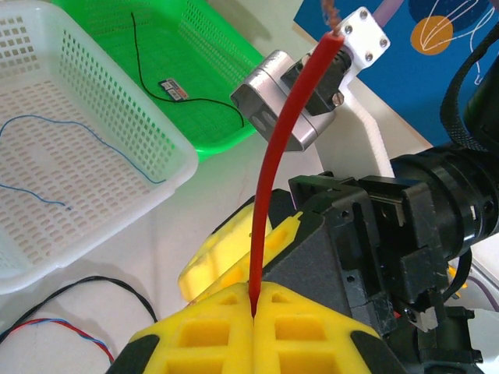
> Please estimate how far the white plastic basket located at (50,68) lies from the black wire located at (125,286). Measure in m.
~0.366 meters
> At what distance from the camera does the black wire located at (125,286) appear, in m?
~0.388 meters
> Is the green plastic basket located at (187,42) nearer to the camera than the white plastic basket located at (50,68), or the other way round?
The white plastic basket
